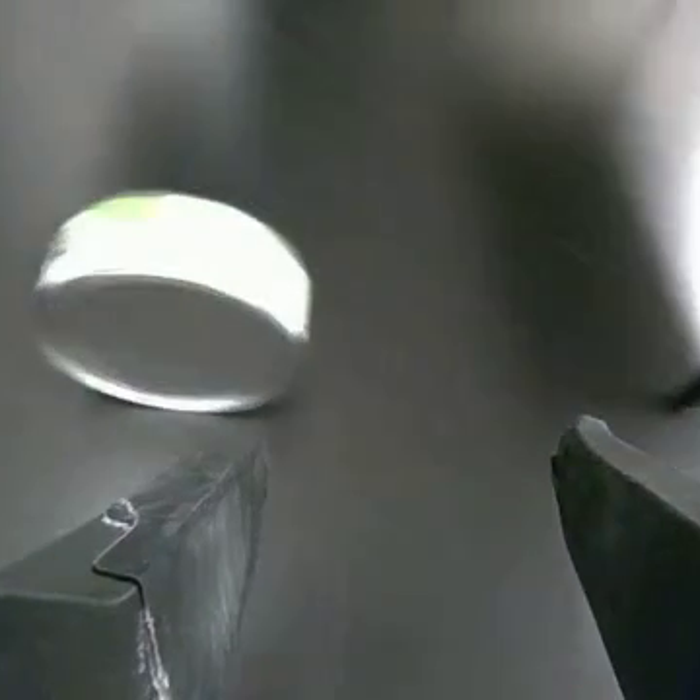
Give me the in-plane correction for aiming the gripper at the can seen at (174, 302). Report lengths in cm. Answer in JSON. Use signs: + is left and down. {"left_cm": 6.6, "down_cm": -0.2}
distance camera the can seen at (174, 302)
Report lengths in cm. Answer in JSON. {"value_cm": 18.6}
